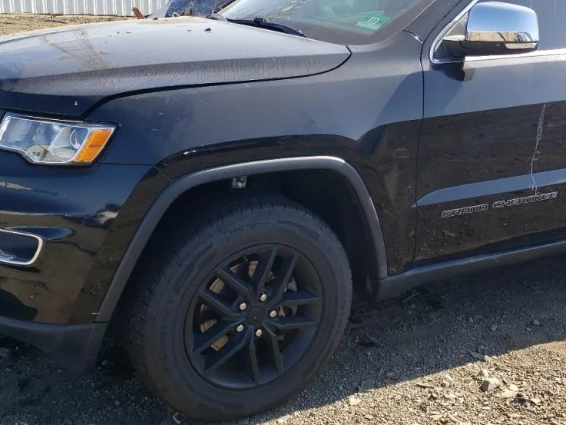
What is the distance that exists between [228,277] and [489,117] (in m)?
1.31

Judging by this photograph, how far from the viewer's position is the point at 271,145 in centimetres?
274

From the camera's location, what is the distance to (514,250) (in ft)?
11.4

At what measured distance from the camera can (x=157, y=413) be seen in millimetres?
3101

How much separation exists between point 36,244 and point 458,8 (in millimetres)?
1929

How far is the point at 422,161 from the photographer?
3051mm

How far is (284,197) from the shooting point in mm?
2999

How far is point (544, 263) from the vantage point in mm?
4665

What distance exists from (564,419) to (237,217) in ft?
5.16

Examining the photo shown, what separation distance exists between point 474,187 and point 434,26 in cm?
71

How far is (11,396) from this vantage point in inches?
126

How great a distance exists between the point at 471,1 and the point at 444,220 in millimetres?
960

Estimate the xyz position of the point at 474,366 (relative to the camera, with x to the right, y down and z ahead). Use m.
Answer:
(0.88, 0.71, 3.43)

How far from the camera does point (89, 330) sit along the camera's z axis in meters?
2.68

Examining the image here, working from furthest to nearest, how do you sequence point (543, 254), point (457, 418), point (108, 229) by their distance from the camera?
1. point (543, 254)
2. point (457, 418)
3. point (108, 229)

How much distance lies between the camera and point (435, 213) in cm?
315

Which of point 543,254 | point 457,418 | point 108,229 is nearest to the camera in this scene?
point 108,229

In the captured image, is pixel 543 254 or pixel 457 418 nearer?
pixel 457 418

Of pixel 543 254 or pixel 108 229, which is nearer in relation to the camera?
pixel 108 229

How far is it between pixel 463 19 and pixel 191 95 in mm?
1277

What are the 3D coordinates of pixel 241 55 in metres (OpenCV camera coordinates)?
(-0.15, -0.58, 2.83)

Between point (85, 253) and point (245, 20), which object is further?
point (245, 20)

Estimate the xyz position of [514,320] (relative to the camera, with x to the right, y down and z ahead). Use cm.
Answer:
(122, 57, 388)
